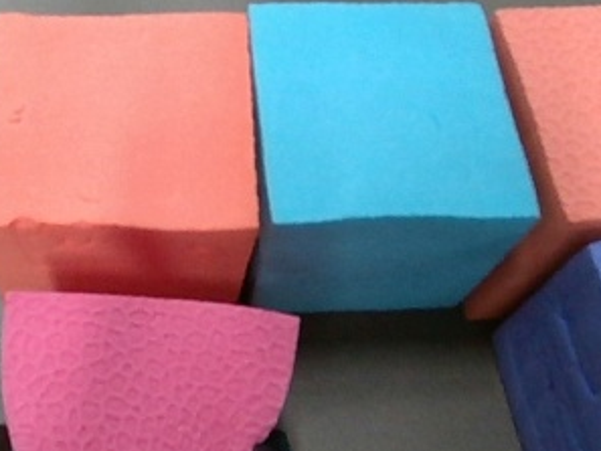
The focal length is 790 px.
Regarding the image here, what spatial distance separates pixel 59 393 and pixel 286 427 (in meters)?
0.08

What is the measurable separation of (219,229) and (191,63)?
4.3 cm

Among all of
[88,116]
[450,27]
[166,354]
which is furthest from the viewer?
[450,27]

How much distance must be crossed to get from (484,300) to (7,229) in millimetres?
126

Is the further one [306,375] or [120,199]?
[306,375]

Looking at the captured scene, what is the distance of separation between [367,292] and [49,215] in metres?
0.09

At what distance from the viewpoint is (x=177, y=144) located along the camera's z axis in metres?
0.17

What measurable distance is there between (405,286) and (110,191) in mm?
84

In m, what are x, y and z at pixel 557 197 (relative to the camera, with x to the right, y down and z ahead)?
(0.055, -0.006, 0.179)

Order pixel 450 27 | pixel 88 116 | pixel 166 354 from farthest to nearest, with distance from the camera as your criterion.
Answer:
pixel 450 27, pixel 88 116, pixel 166 354

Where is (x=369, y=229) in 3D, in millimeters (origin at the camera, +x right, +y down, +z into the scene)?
(15, 1, 176)

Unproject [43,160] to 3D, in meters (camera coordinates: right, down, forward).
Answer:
(-0.055, -0.014, 0.164)

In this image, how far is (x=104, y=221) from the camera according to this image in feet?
0.52

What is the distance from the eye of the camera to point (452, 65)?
19.2 centimetres

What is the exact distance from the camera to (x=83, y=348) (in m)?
0.15

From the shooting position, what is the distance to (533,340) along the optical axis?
0.672 feet

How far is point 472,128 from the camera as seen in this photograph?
0.18m

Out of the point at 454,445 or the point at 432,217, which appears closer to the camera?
the point at 432,217

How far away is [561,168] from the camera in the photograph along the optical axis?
18.2cm

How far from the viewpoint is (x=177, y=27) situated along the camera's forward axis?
18.6cm

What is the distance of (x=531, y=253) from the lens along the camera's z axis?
0.19 m

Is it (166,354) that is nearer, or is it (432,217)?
(166,354)
